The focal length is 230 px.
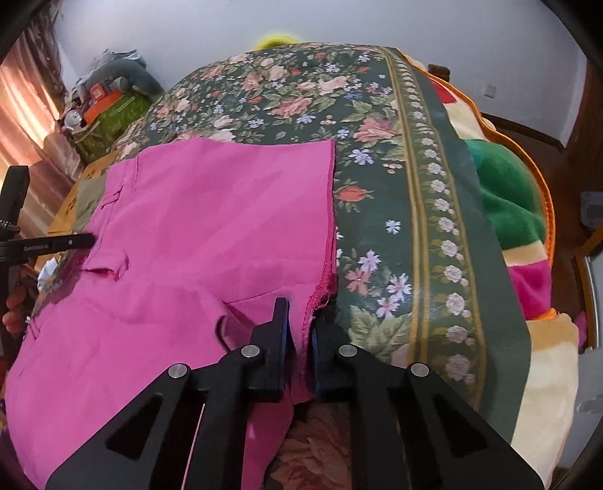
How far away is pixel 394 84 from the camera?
24.1cm

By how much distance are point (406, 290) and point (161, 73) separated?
183.1 cm

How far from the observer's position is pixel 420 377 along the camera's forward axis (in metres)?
0.059

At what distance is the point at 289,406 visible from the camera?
3.44 inches

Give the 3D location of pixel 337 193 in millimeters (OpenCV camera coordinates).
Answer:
(32, -43, 171)

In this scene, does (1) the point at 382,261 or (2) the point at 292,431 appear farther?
(1) the point at 382,261

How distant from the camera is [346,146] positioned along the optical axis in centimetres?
21.4

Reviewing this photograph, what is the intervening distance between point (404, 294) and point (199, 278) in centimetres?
12.5

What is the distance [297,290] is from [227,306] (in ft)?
0.148

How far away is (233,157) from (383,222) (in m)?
0.157

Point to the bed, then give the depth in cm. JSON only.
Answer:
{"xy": [377, 113], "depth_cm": 23.1}

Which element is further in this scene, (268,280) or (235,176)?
(235,176)

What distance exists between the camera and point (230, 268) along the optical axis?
143 millimetres

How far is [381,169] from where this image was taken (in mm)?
172

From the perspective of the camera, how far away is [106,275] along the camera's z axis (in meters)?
0.176

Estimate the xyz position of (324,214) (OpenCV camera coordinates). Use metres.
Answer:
(0.020, -0.024, 0.156)

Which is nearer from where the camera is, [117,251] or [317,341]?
[317,341]

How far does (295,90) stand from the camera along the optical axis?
0.337m
